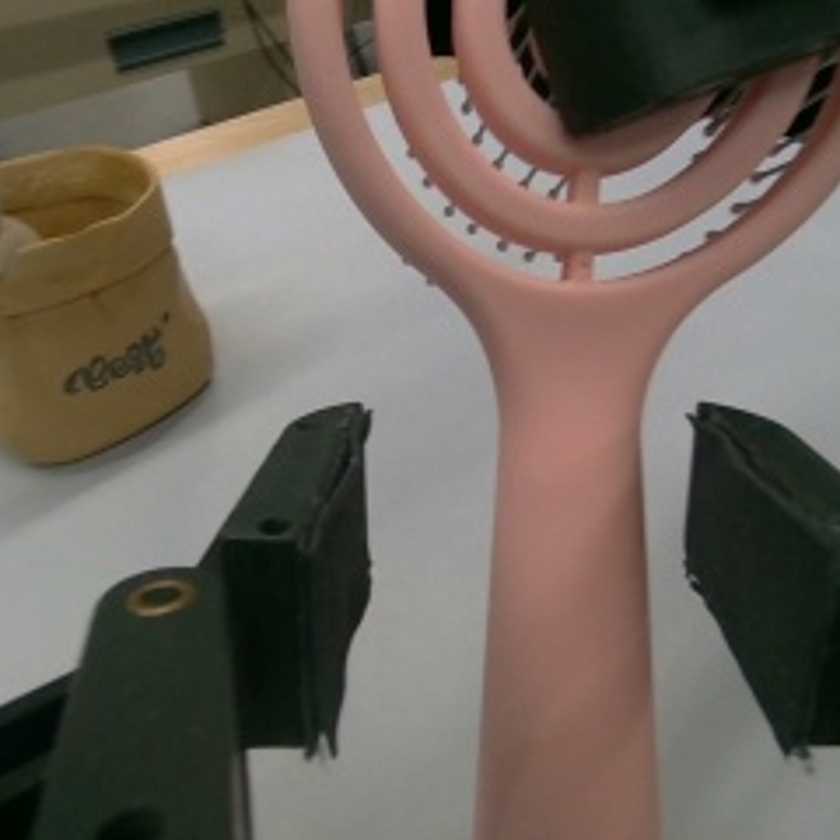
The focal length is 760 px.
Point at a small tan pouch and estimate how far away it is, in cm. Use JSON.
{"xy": [78, 337], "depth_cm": 22.9}
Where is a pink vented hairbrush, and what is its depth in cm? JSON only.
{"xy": [649, 225], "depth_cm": 9.8}
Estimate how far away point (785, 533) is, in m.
0.08
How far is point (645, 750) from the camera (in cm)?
10.6
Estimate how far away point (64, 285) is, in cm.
21.8
